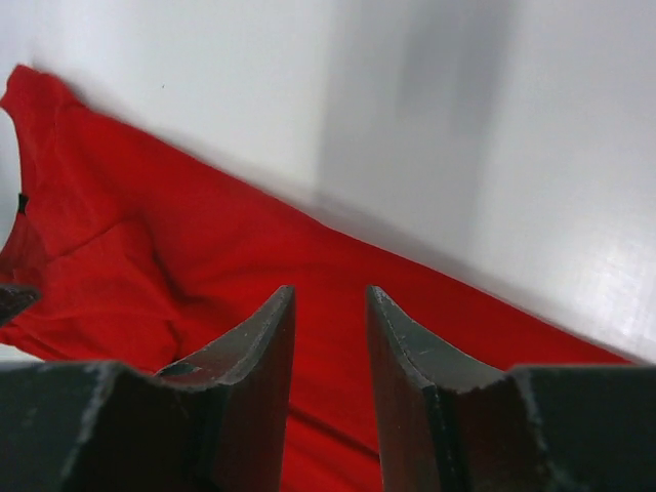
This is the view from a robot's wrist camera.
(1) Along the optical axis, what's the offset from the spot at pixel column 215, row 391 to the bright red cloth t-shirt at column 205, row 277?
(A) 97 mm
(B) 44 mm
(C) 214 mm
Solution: C
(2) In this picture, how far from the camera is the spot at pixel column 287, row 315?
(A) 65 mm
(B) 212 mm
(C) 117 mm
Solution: C
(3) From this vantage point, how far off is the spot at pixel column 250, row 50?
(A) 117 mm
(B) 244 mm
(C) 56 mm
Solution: B
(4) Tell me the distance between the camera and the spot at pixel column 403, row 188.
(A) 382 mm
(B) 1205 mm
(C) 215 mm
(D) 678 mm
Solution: C
